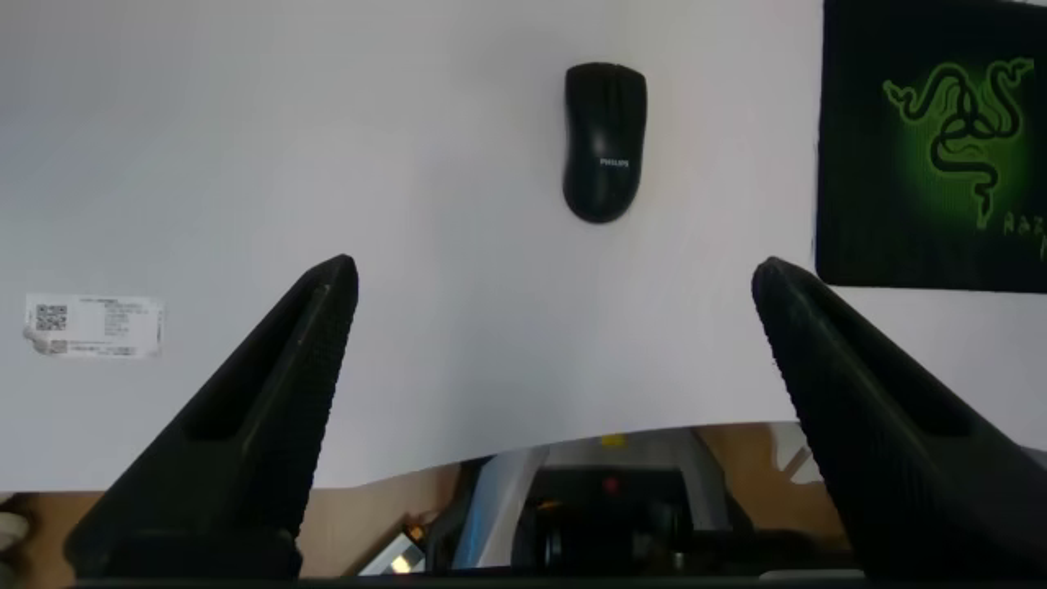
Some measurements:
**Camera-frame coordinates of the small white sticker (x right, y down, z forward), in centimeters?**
(-27.2, 2.1, 33.0)

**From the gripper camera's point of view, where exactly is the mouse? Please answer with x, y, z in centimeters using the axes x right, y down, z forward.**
(6.3, -13.6, 35.8)

